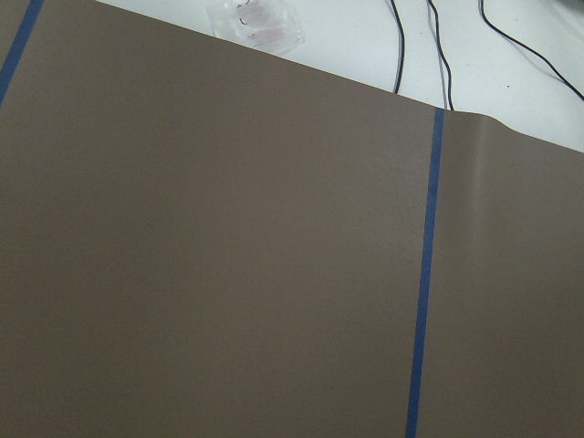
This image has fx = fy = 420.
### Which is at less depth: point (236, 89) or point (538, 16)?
It looks like point (236, 89) is nearer.

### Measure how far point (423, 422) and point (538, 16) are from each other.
Roughly 649 mm in a straight line.

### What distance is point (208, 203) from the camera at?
Somewhere near 371 mm.

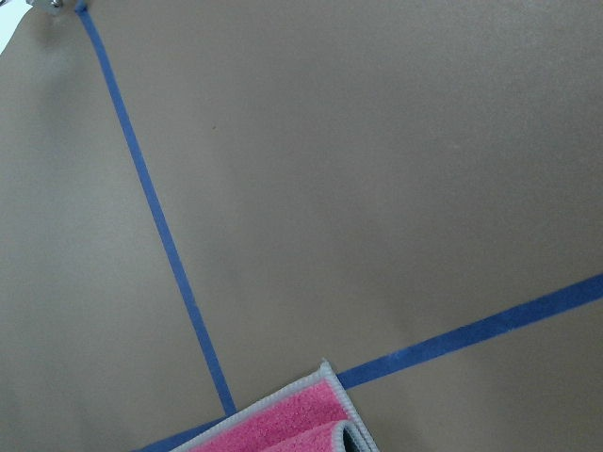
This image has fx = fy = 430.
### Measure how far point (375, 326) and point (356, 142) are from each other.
Roughly 107 mm in a straight line.

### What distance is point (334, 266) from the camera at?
Somewhere near 261 mm.

